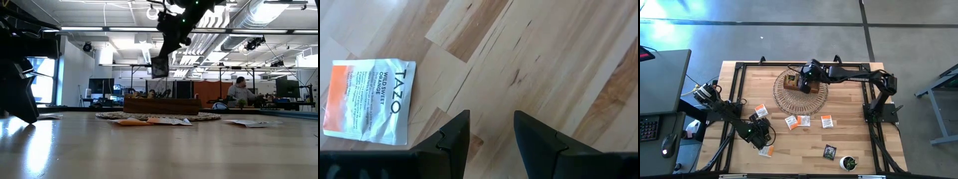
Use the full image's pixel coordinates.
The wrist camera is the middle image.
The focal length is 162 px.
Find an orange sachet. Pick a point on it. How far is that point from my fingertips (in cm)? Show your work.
Where the fingertips would meet: pixel (495, 119), depth: about 11.0 cm
Orange sachet: pixel (367, 101), depth: about 12.7 cm
Ahead = object depth - fingertip depth = 12.7 - 11.0 = 1.7 cm
Right of the fingertips: about -10.0 cm
Down from the fingertips: about -1.1 cm
Distance = sqrt(ahead^2 + right^2 + down^2) = sqrt(1.7^2 + (-10.0)^2 + (-1.1)^2) = 10.2 cm
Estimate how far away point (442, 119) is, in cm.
12.0
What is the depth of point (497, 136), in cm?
11.2
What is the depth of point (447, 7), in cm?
13.1
